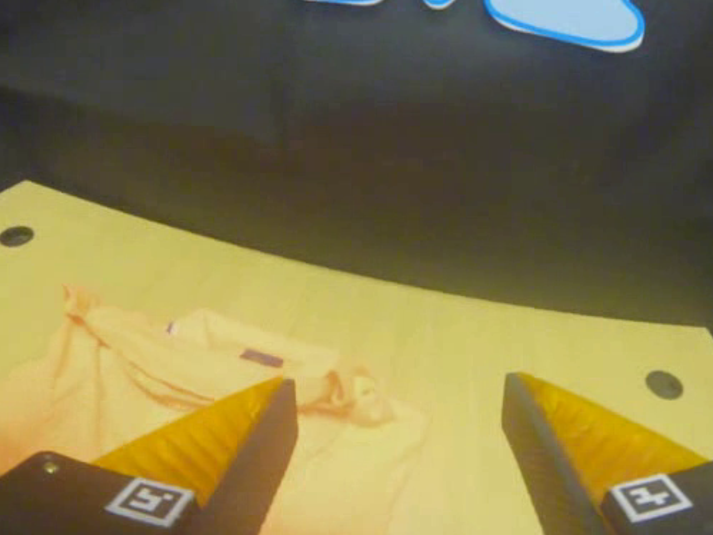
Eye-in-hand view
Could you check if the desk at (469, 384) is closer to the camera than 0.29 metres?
no
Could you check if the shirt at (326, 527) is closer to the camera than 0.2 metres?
no
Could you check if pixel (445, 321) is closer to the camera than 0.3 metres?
no
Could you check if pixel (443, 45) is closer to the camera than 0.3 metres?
no
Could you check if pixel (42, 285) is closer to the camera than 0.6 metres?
yes
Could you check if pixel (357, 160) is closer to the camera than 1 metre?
yes
